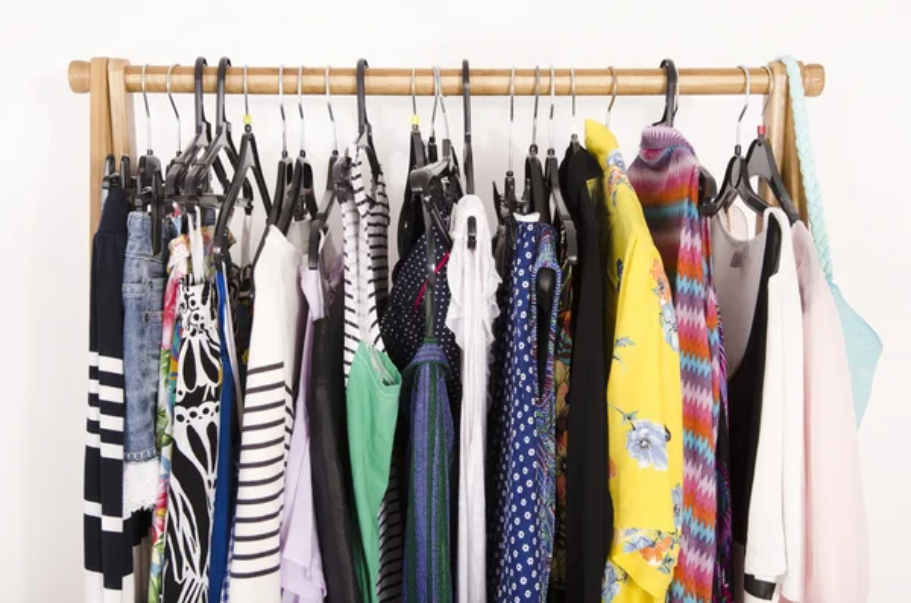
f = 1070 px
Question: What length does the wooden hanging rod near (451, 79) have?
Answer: 1.09 m

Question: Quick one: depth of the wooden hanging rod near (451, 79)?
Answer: 1.53 m

